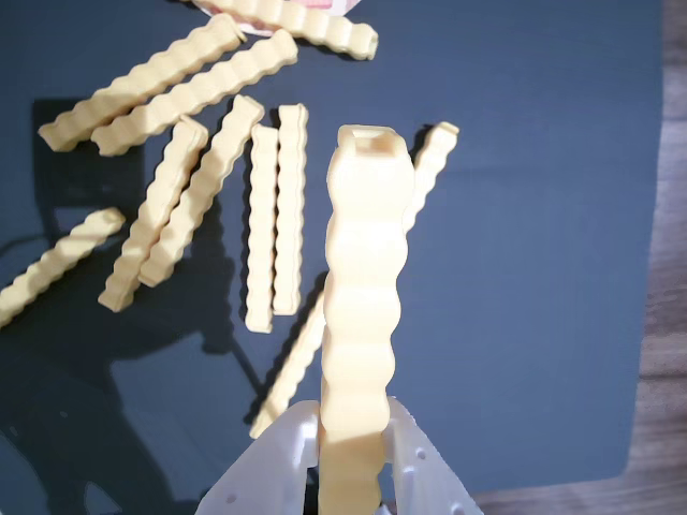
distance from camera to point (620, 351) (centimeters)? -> I'd estimate 21.0cm.
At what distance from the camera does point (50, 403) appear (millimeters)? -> About 204mm from the camera.
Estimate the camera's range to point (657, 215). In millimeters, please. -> Depth: 198mm.
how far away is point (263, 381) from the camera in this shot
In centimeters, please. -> Around 20.8cm.
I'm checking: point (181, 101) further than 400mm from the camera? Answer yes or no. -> no
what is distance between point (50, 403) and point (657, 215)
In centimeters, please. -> I get 34.4cm.
